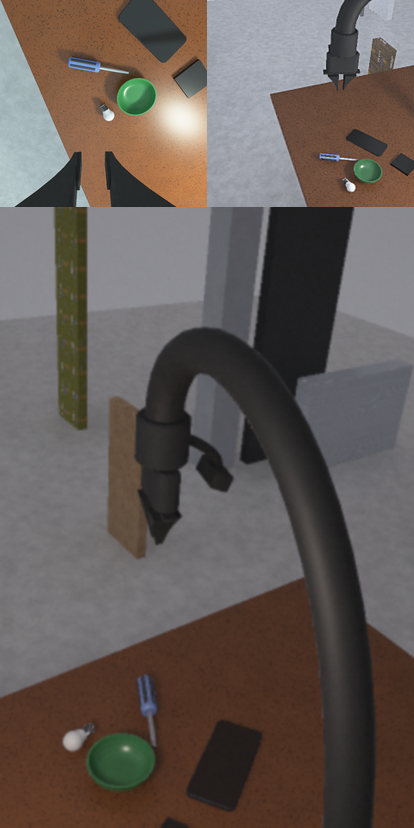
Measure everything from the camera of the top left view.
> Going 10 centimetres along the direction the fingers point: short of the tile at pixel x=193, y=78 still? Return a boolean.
true
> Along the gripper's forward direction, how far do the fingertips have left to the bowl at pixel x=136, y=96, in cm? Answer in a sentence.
The axial distance from the jaws to the bowl at pixel x=136, y=96 is 31.6 centimetres.
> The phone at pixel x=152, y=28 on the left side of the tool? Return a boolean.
false
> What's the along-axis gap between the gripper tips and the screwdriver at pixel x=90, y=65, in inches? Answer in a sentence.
The axial distance from the jaws to the screwdriver at pixel x=90, y=65 is 11.7 inches.
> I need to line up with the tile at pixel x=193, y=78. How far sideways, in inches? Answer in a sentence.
For the fingers to line up with the tile at pixel x=193, y=78, the hand should shift 9.6 inches right.
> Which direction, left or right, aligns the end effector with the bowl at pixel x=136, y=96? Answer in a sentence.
Measured against the claw, the bowl at pixel x=136, y=96 lies right.
